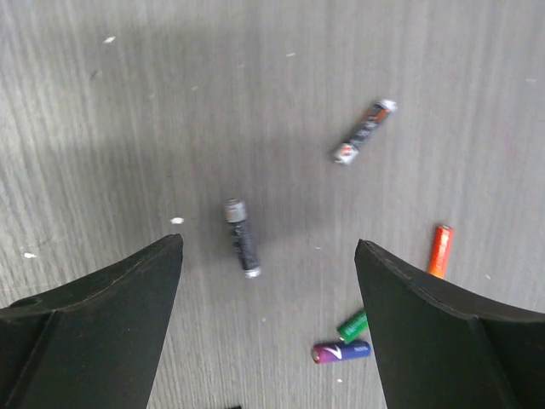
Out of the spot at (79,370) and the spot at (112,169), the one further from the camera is the spot at (112,169).
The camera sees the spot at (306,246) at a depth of 19 centimeters.
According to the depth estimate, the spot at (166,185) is 15 centimeters from the camera.
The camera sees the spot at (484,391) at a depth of 6 centimeters.
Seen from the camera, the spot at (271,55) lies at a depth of 15 centimeters.
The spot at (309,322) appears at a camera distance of 21 centimeters.
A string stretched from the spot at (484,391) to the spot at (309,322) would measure 15 centimeters.
